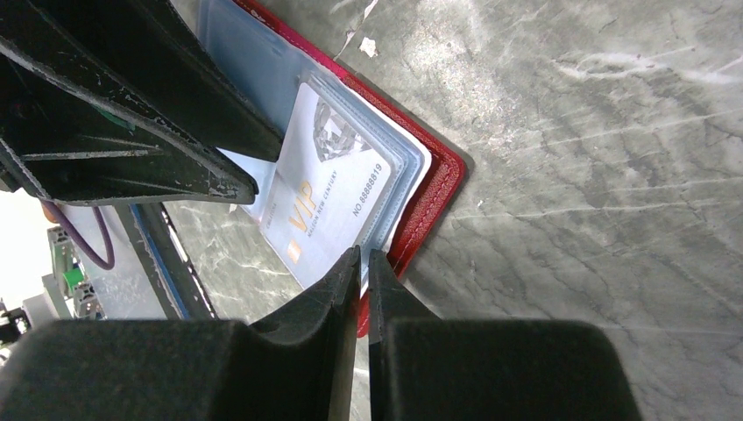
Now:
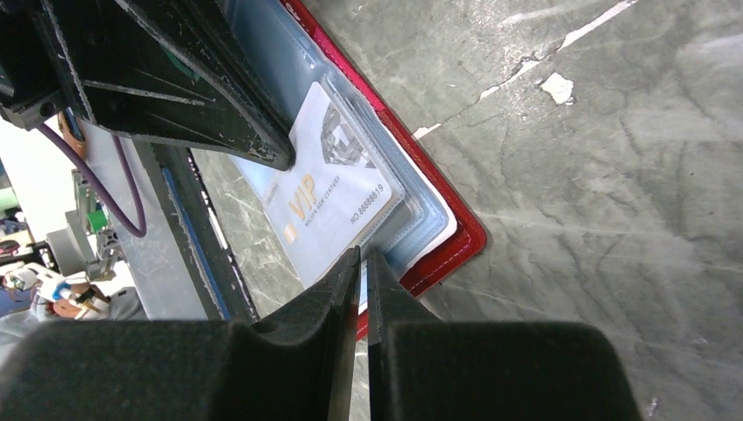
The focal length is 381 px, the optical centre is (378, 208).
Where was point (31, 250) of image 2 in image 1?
[7, 320]
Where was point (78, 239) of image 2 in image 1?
[56, 305]
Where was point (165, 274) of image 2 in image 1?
[138, 312]
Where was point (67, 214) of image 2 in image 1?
[44, 278]
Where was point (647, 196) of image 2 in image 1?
[427, 104]
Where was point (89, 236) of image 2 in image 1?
[68, 300]
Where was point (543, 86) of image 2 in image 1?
[359, 46]
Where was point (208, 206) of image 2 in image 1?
[167, 224]
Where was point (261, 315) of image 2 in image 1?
[220, 316]
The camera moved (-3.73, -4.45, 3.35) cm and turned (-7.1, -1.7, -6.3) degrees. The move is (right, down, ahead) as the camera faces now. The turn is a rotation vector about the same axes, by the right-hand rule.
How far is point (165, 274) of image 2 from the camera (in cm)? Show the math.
In image 1: (138, 312)
Lens distortion: small
With the camera's turn undone = (138, 312) rotated by (7.1, 1.7, 6.3) degrees = (151, 236)
Disparity in y = 236 - 274 = -38 px
Pixels from centre = 236 - 208 = 28 px
Depth = (focal length * move down - pixels from centre * move ahead) / disparity = (381 * (-4.45) - 28 * 3.35) / (-38) = (-1695.45 - 93.8) / (-38) = -1789.25 / (-38) = 47.1 cm
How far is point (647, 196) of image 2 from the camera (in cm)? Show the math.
In image 1: (427, 104)
Lens distortion: small
With the camera's turn undone = (427, 104) rotated by (7.1, 1.7, 6.3) degrees = (455, 58)
Disparity in x = 455 - 647 = -192 px
Pixels from centre = 455 - 378 = 77 px
Depth = (focal length * move right - pixels from centre * move ahead) / disparity = (381 * (-3.73) - 77 * 3.35) / (-192) = (-1421.13 - 257.95) / (-192) = -1679.08 / (-192) = 8.7 cm
